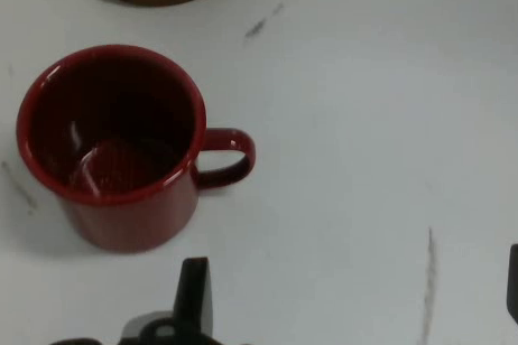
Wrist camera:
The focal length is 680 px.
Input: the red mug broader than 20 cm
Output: No
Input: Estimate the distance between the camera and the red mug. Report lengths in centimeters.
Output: 46 cm
